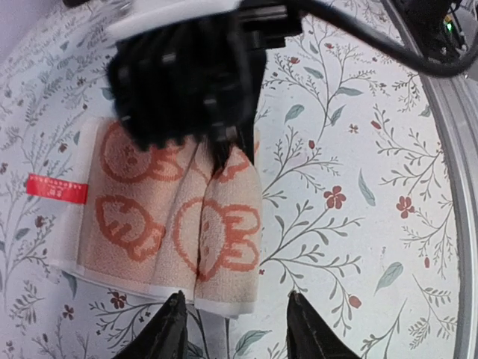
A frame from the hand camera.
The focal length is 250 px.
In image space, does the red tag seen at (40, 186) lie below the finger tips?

No.

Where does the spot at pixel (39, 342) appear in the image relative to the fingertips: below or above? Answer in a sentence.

In the image, the spot at pixel (39, 342) is below the fingertips.

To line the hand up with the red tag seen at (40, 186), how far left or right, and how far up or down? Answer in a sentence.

Move 142 millimetres to the left and 17 millimetres up.

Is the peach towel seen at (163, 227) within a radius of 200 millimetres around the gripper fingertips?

yes

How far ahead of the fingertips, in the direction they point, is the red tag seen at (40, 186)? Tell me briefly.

Approx. 66 millimetres.

